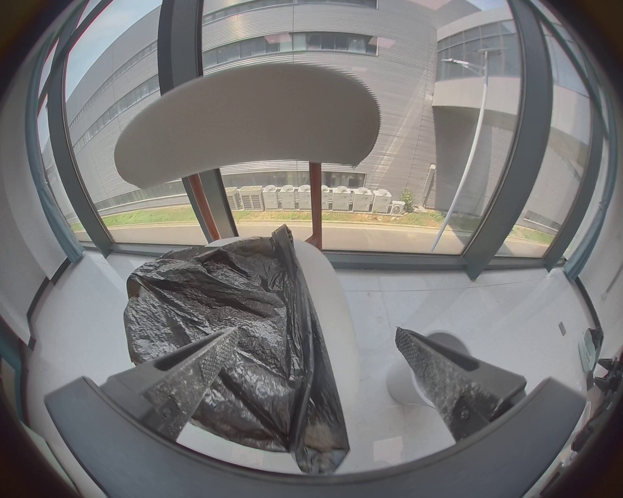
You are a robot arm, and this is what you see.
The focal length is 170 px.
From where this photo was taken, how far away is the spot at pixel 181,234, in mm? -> 881 millimetres
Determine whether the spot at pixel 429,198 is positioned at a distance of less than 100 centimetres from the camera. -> Yes
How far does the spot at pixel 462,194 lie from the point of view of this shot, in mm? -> 640 millimetres
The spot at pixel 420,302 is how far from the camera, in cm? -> 72.7 centimetres
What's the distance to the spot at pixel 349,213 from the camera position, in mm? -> 768 millimetres
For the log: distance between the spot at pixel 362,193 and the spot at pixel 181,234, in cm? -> 104.7 centimetres
